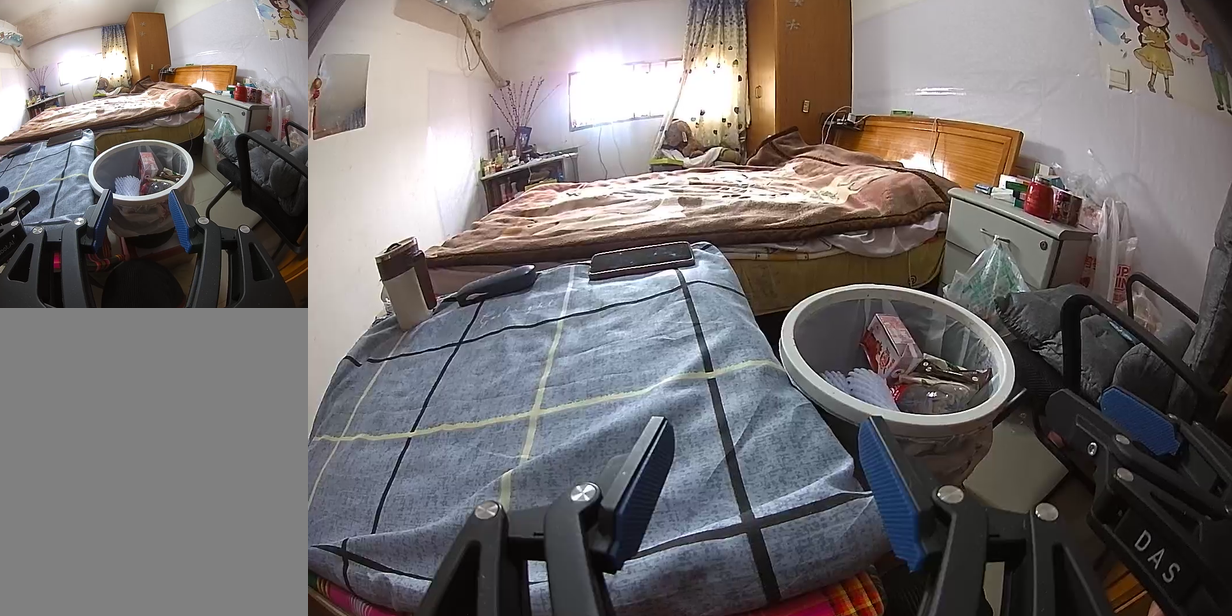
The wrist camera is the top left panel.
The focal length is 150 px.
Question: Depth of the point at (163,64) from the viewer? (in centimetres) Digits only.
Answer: 208.4

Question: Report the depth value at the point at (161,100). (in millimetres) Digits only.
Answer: 1303

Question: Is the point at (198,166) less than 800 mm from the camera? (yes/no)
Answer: No.

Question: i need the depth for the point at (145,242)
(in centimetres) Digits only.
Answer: 38.1

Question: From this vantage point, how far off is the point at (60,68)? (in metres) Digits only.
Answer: 2.125

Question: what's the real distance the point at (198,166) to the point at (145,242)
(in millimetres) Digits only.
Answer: 882

